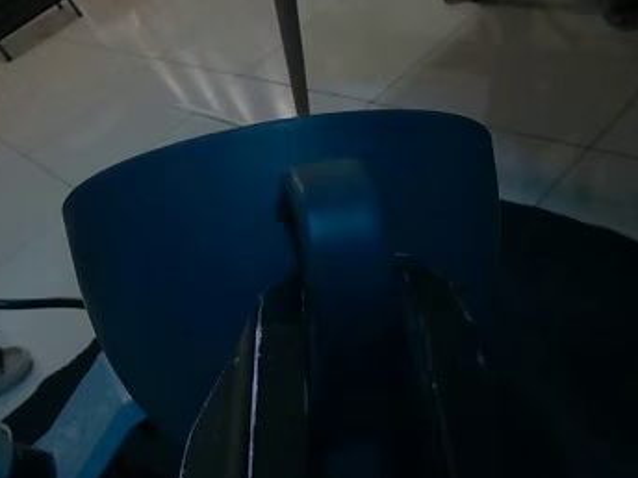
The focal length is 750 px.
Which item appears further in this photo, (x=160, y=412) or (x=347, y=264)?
(x=160, y=412)

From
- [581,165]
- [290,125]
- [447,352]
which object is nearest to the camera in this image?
[447,352]

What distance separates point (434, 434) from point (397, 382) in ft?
0.044

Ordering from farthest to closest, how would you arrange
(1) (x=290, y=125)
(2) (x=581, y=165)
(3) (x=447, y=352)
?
(2) (x=581, y=165)
(1) (x=290, y=125)
(3) (x=447, y=352)

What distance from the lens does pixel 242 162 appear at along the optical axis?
11.2 cm

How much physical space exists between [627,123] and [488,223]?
1.153 meters

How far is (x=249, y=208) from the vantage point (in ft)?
0.365

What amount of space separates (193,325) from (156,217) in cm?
1.8

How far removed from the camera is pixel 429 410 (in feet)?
0.252

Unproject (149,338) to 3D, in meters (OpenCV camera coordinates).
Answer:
(-0.027, 0.016, 0.122)

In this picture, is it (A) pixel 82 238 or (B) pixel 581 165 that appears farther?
(B) pixel 581 165

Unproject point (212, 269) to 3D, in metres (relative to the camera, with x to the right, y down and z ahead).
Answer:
(-0.016, 0.004, 0.113)

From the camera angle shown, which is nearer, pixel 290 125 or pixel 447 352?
pixel 447 352

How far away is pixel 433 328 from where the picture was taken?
0.283ft

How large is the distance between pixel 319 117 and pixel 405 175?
0.018m

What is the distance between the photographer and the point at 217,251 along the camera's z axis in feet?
0.370

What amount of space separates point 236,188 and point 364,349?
0.035 meters

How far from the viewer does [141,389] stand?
12.8cm

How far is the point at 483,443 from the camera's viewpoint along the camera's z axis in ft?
0.245

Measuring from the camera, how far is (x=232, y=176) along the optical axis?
0.112 meters

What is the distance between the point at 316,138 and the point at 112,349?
0.052 meters

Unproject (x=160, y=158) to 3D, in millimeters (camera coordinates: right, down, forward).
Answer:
(-25, -13, 116)

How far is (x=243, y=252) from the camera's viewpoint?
0.112m
